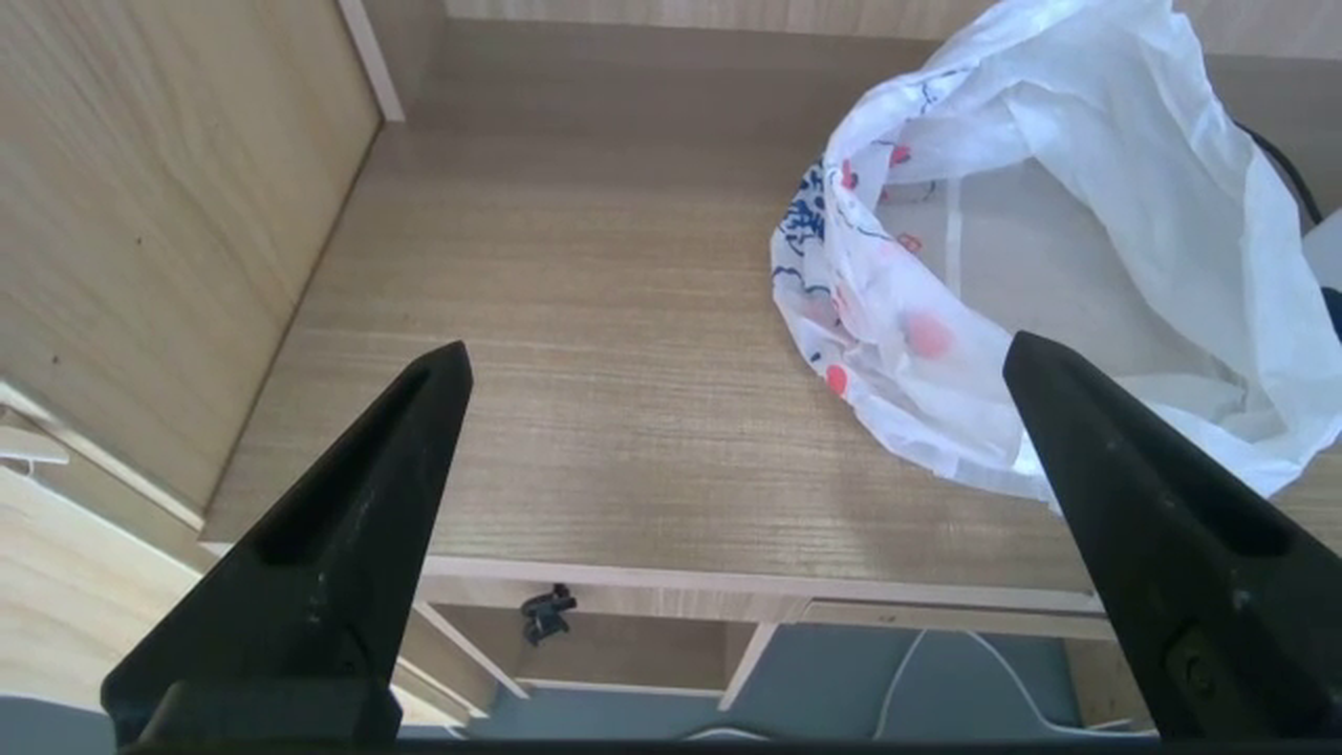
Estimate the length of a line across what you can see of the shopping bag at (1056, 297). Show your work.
True size: about 24.2 cm
Edges: (860, 419), (1276, 162)
Apparent size = sqrt((1276 - 860)^2 + (419 - 162)^2) = 489 px
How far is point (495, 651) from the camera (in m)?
0.690
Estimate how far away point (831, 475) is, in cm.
34.5
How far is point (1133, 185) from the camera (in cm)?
40.4
